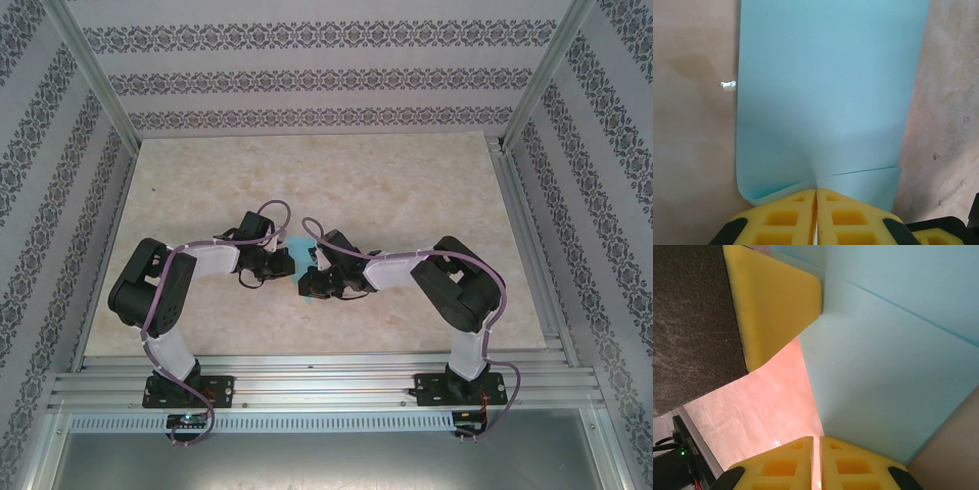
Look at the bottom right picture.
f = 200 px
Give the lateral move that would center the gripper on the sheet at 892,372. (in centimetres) Probably 2.5 cm right.
